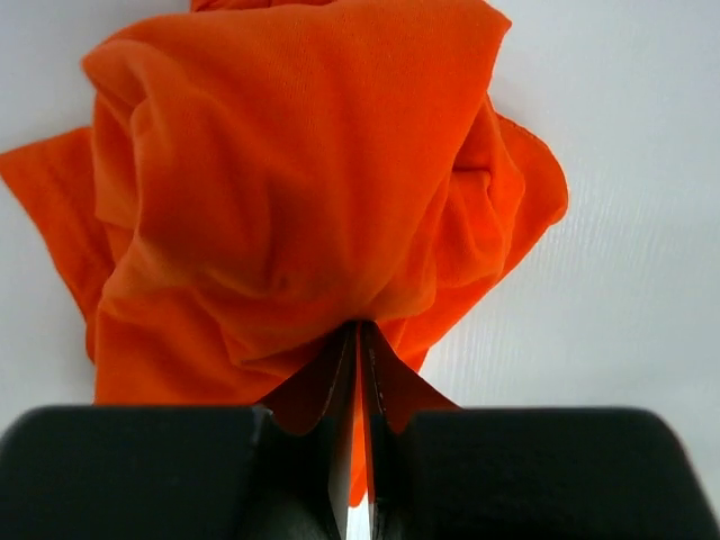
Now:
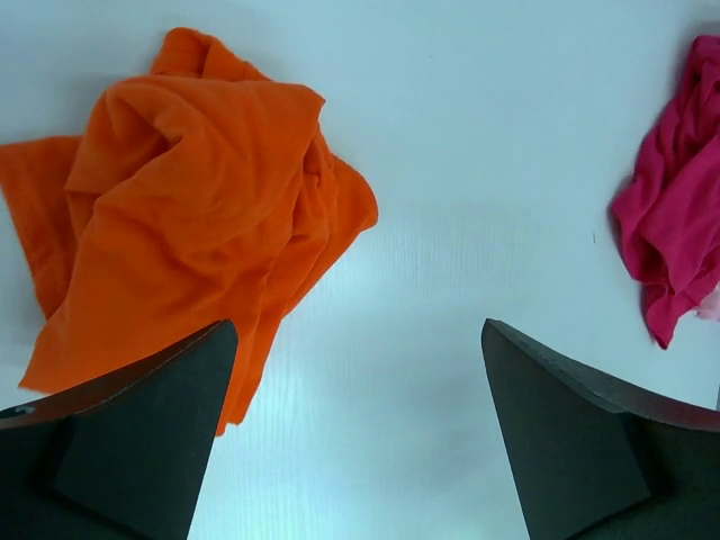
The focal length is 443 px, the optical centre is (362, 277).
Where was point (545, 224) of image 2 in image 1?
out of view
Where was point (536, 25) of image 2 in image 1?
out of view
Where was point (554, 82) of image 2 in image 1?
out of view
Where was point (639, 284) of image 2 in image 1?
out of view
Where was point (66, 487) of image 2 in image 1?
on the gripper
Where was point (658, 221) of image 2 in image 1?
out of view
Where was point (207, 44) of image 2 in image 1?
out of view
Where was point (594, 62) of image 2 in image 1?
out of view
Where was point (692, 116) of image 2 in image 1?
out of view
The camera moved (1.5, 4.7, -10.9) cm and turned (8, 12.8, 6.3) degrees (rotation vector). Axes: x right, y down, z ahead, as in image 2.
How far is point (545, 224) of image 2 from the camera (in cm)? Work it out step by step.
In image 1: out of view, so can't triangulate
Estimated depth ≈ 41.3 cm
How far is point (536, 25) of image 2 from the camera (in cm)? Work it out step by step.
In image 1: out of view, so can't triangulate
Estimated depth ≈ 37.4 cm
